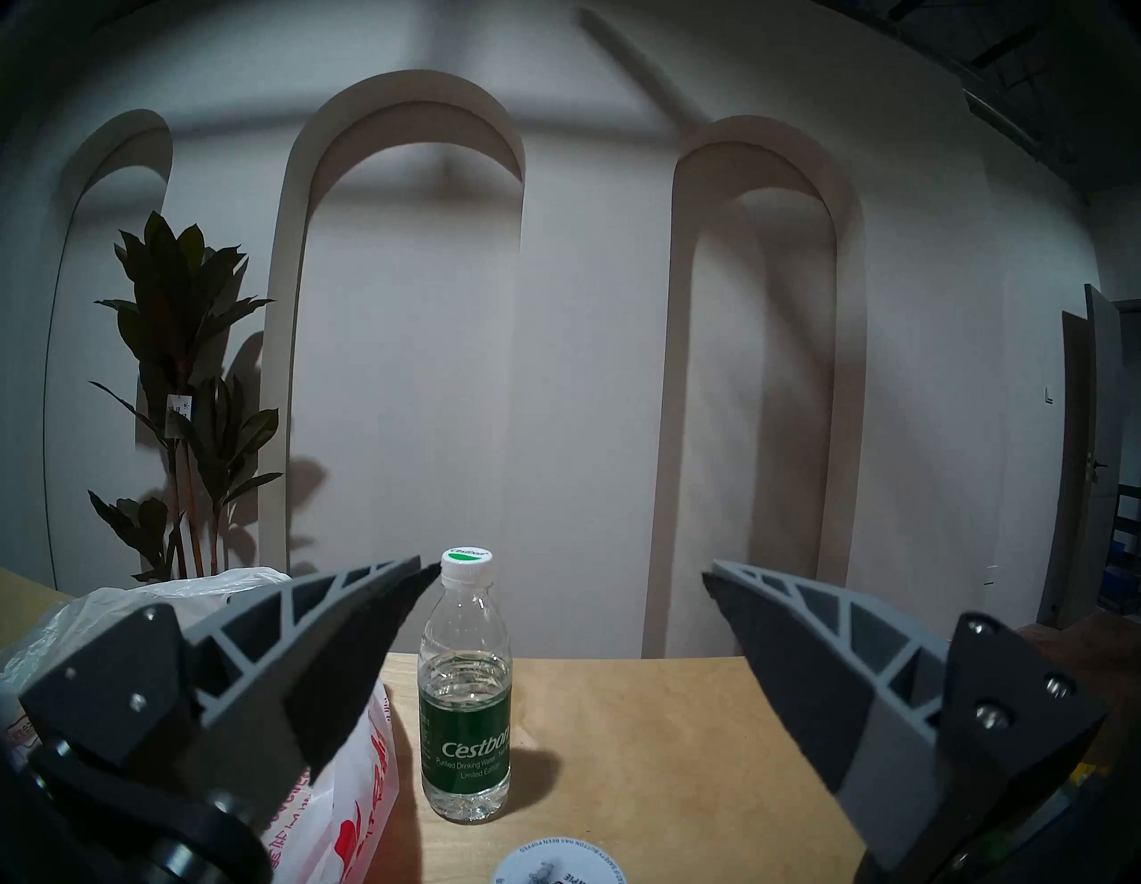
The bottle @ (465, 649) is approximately 58 mm in width.
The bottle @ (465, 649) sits 257 mm from the camera.
